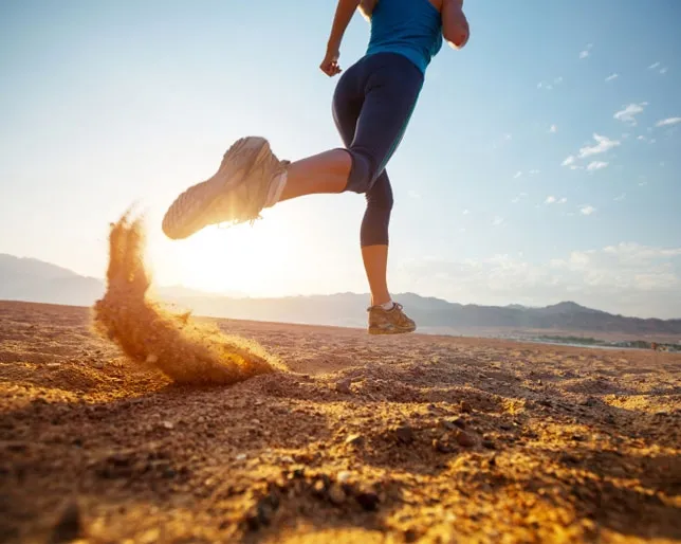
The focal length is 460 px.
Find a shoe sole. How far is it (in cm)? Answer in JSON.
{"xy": [214, 188], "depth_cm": 76.1}
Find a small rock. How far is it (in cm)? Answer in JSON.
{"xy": [68, 524], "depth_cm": 40.1}
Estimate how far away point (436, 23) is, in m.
1.043
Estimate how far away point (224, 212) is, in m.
0.778
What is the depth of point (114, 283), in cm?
83.2
